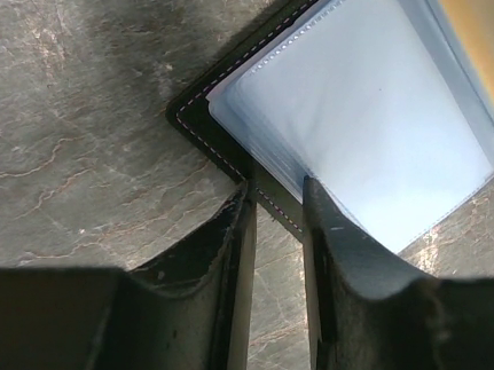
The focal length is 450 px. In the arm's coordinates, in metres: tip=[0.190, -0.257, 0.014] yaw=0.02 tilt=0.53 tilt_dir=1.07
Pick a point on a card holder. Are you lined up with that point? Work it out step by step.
Card holder: pixel (390, 86)
Going straight down, the gripper lands at: (277, 191)
Error right in the picture ≈ 0.036 m
Error up in the picture ≈ 0.035 m
Picture right, in the arm's axes = (cos(yaw), sin(yaw)) = (cos(0.02), sin(0.02)) = (1.000, 0.020)
Picture up, in the arm's axes = (-sin(yaw), cos(yaw)) = (-0.020, 1.000)
Move = error right × picture right + error up × picture up = 0.036 × (1.000, 0.020) + 0.035 × (-0.020, 1.000) = (0.035, 0.036) m
Goal = tip + move = (0.190, -0.257) + (0.035, 0.036) = (0.225, -0.221) m
Length of the move = √(0.035² + 0.036²) = 0.050 m
Lined up (within 0.02 m)? 0.050 ≥ 0.02, so no
